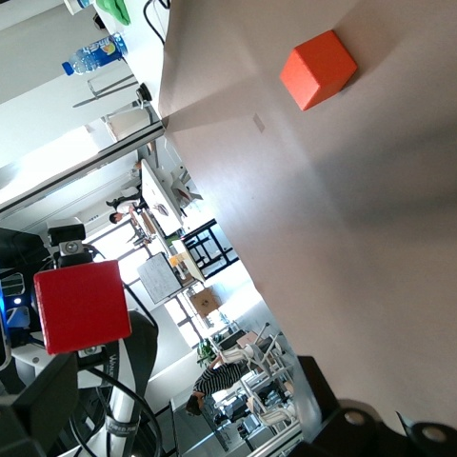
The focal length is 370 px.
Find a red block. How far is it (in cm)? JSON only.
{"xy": [318, 69], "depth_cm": 35.8}
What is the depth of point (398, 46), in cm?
31.3
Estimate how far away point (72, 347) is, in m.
0.277
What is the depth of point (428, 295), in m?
0.454
